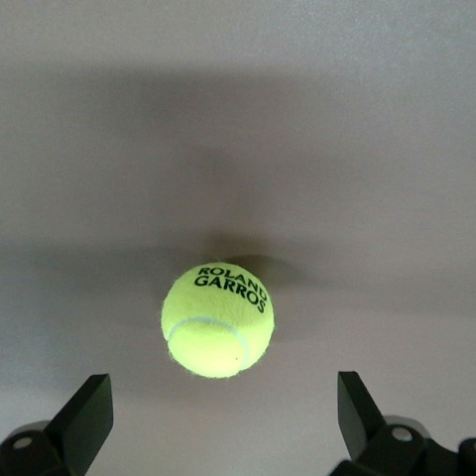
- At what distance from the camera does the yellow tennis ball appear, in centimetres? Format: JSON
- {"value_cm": 20.3}
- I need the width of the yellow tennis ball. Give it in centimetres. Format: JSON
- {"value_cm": 6.3}
